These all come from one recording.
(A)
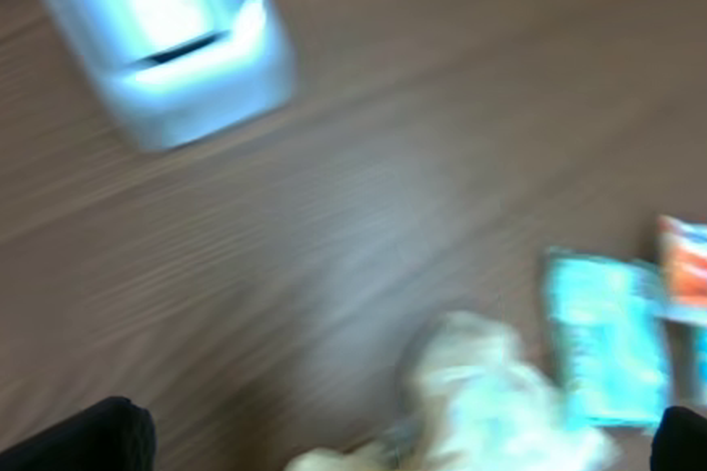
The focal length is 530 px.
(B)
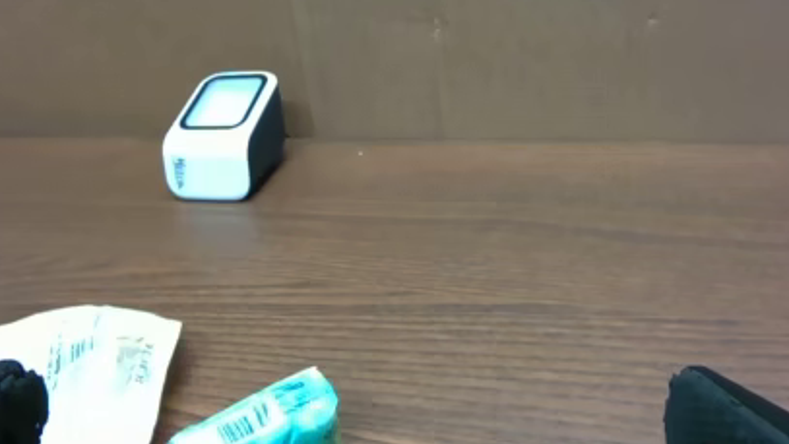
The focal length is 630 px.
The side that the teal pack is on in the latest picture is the left.
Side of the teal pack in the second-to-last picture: right.
